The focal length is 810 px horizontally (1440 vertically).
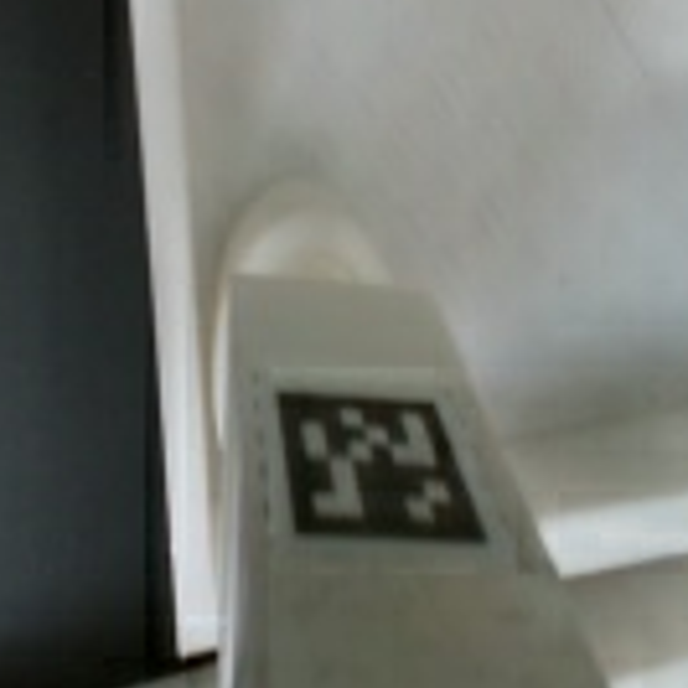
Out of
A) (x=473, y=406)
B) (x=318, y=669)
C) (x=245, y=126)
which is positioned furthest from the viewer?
(x=245, y=126)

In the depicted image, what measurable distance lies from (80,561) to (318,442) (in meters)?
0.091

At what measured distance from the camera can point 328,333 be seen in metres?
0.108

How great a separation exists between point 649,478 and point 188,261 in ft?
0.295

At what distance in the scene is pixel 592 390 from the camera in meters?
0.175

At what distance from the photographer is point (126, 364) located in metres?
0.161

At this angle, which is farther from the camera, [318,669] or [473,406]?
[473,406]

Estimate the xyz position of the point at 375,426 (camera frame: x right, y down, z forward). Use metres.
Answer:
(0.004, 0.005, 0.095)

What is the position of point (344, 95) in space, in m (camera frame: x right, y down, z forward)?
(0.000, -0.027, 0.159)

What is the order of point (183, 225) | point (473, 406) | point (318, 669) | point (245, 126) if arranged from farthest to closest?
point (245, 126), point (183, 225), point (473, 406), point (318, 669)

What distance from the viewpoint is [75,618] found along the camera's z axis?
6.51 inches

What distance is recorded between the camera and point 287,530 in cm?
8.0

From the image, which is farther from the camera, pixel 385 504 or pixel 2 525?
pixel 2 525

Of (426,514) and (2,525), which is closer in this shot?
(426,514)

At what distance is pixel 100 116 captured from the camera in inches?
6.05

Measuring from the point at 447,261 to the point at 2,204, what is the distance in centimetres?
8.7

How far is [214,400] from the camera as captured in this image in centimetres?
13.8

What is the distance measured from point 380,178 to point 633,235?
53mm

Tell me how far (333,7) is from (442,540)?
0.088 meters

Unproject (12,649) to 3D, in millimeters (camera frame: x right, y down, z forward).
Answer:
(-69, 36, 164)

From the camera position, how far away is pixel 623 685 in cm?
15.6

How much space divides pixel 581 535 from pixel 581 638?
77mm

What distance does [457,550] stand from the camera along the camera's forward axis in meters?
0.082
